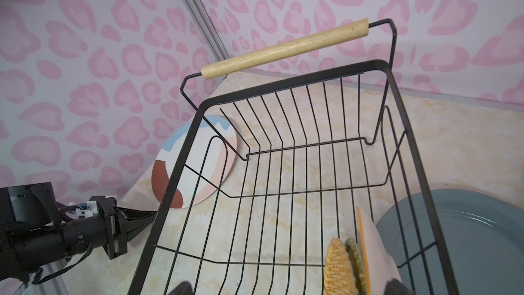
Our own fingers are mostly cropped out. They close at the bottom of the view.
### gripper pushed 20 centimeters where it points... still short of the grey-blue plate near (514,262)? Return JSON.
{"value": false}

### What about the dish rack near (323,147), within 60 centimeters of the jaw tips? Return JSON.
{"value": true}

### You're trying to reach the grey-blue plate near (514,262). Move left or right? Return JSON.
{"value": "right"}

